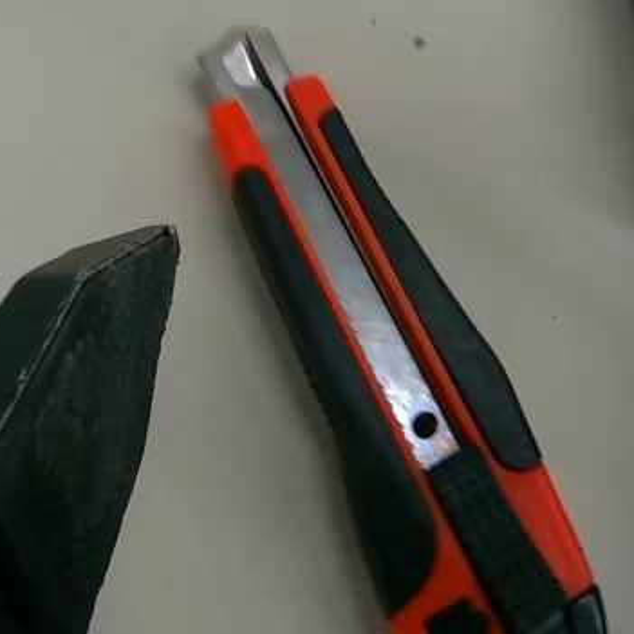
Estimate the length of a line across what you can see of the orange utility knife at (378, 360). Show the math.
Physical size ≈ 3.1 cm
Opposite edges: (313, 384), (471, 326)
Apparent size = √((471 − 313)² + (384 − 326)²) = 168 px
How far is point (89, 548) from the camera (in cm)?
6.9
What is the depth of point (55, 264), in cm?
7.4
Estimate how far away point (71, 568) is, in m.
0.066
